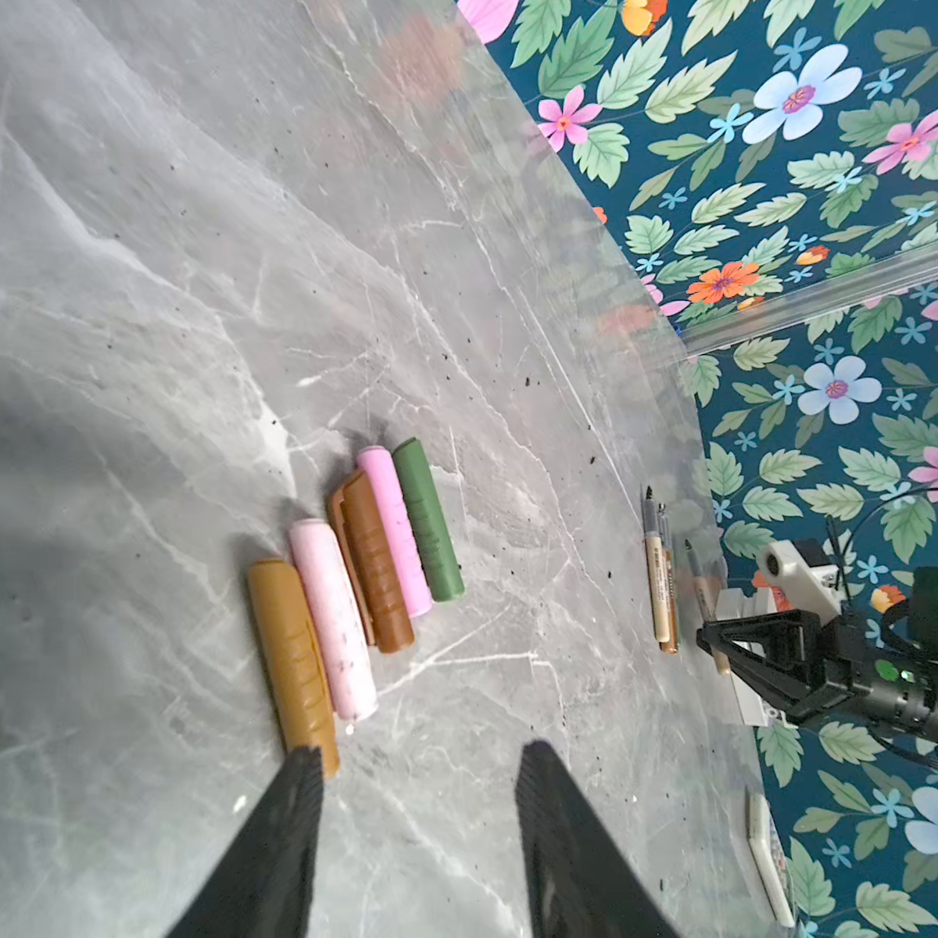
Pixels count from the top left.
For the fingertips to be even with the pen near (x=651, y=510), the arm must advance 13.2 inches.
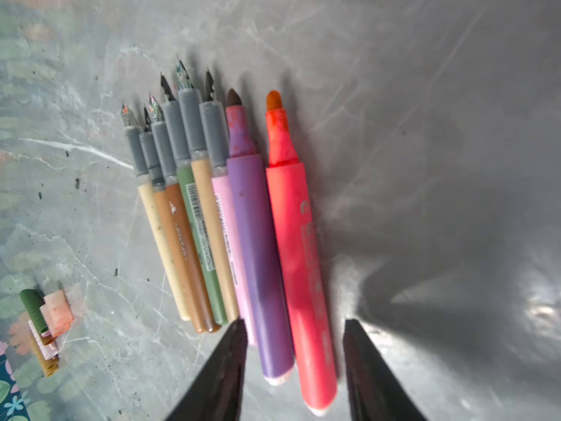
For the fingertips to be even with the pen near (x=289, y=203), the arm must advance 0.9 inches.
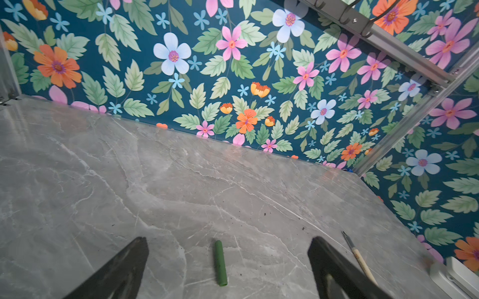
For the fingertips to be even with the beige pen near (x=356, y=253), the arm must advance 7.0 inches.
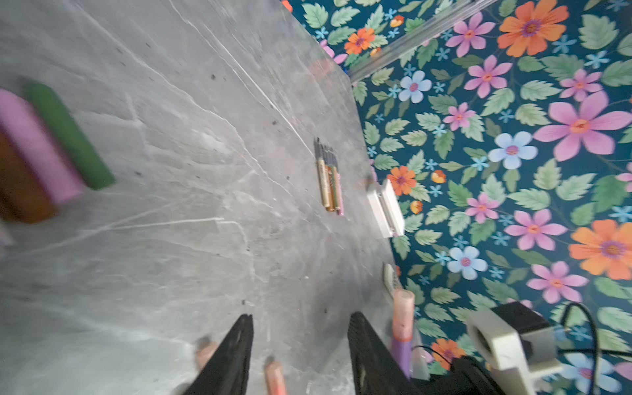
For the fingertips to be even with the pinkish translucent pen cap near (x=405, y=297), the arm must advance 2.4 inches.
